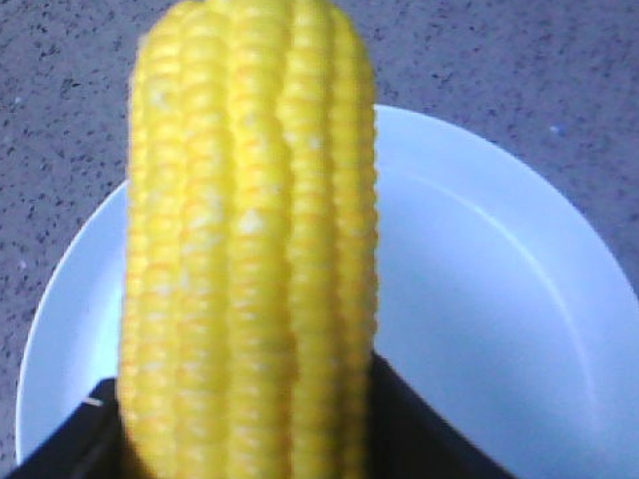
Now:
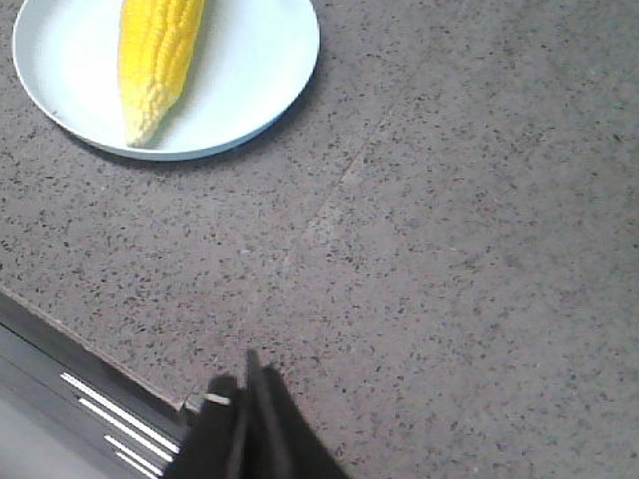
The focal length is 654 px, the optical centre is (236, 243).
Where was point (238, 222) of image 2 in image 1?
out of view
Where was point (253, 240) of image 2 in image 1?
out of view
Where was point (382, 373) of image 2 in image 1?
out of view
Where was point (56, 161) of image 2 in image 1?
out of view
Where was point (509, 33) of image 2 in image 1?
out of view
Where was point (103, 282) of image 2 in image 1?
out of view
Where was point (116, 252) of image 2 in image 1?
out of view
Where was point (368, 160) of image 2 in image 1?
out of view
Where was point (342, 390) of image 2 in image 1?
out of view
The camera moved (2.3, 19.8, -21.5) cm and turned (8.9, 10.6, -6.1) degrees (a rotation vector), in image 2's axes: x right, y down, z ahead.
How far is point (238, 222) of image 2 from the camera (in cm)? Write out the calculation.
Match in image 1: out of view, so can't triangulate
Depth ≈ 35.9 cm
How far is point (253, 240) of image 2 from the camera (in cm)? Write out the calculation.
Match in image 1: out of view, so can't triangulate
Depth ≈ 35.4 cm
